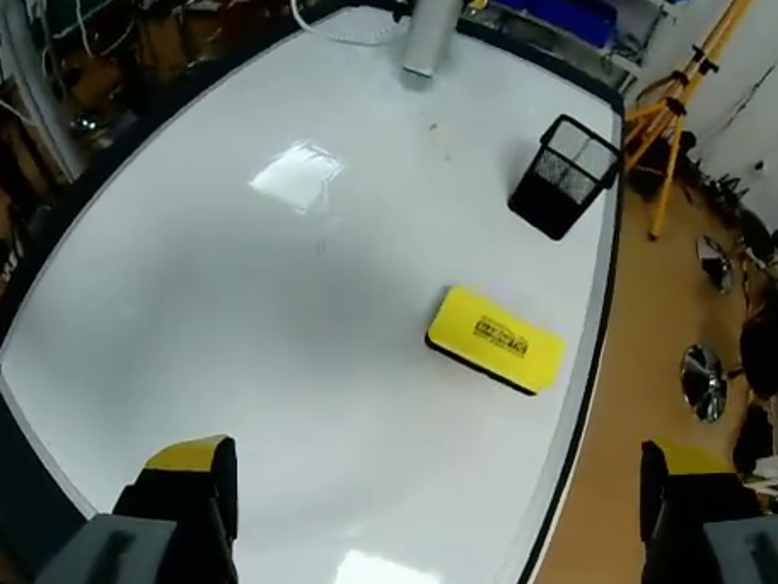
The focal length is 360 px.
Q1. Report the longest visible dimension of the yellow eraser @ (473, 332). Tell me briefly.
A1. Best guess, 11.0 cm.

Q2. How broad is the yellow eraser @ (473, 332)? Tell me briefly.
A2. My estimate is 5.2 cm.

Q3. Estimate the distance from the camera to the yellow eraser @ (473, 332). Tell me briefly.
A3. 28.4 cm from the camera.

